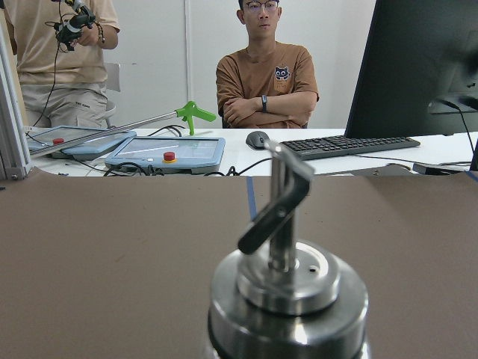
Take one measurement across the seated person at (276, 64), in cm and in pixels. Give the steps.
Physical span ~ 42.1 cm
Endpoints: (217, 64), (313, 64)
Apparent span = 313 - 217 = 96 px
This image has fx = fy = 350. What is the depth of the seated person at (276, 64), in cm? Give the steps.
Distance = focal length * physical span / apparent span = 350 * 42.1 / 96 = 153.5 cm
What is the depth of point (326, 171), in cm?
91.1
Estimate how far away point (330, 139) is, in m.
1.116
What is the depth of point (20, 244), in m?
0.414
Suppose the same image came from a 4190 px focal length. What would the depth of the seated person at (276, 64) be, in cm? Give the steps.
Distance = focal length * physical span / apparent span = 4190 * 42.1 / 96 = 1837.5 cm
